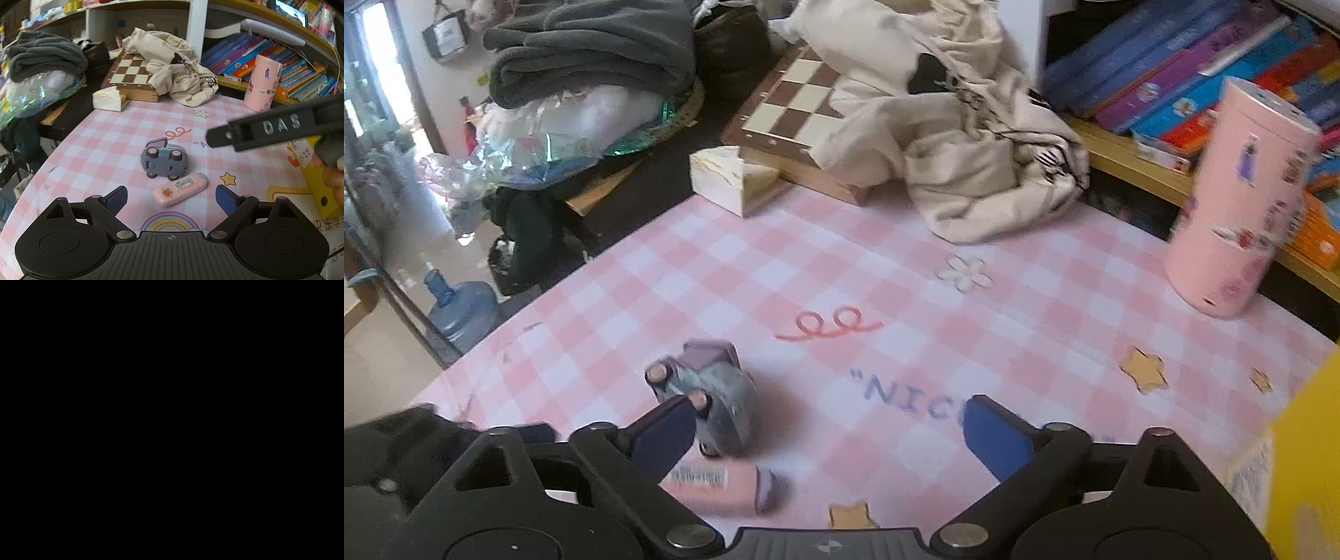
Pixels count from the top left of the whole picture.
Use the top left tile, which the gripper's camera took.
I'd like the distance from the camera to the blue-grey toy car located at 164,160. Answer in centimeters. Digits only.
20.1
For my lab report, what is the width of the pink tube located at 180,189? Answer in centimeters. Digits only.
2.6
